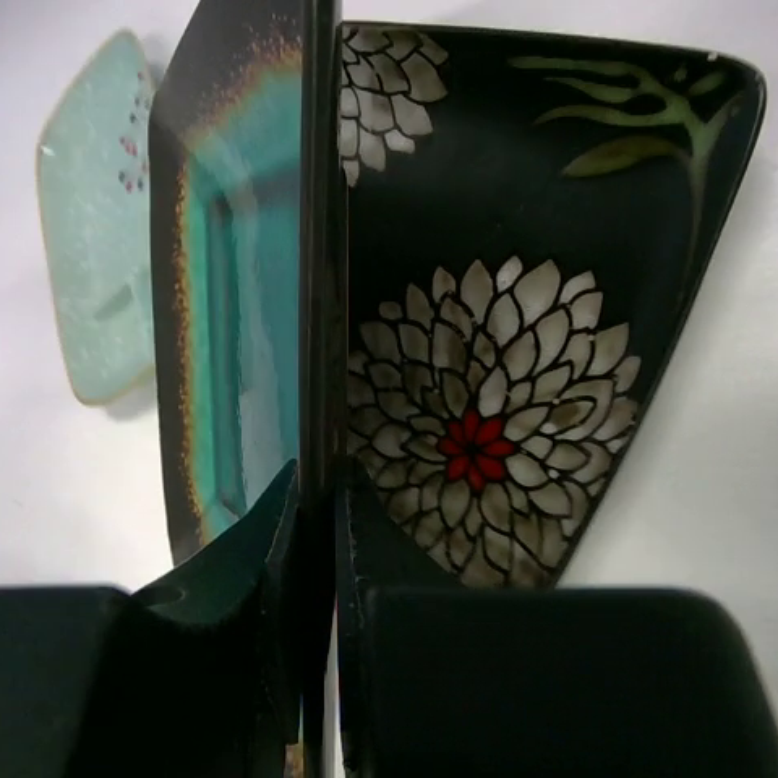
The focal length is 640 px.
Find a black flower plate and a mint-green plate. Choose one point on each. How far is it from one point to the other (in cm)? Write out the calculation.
Black flower plate: pixel (545, 182), depth ≈ 22.9 cm
Mint-green plate: pixel (91, 154), depth ≈ 42.2 cm
Difference across the image ≈ 25.5 cm
Depth difference = 42.2 − 22.9 = 19.3 cm
Straight-line distance = √(difference across the image² + depth difference²) = √(25.5² + 19.3²) = 32.0 cm
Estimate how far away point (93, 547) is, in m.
0.417
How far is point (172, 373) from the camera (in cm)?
27.1
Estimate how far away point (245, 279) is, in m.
0.198
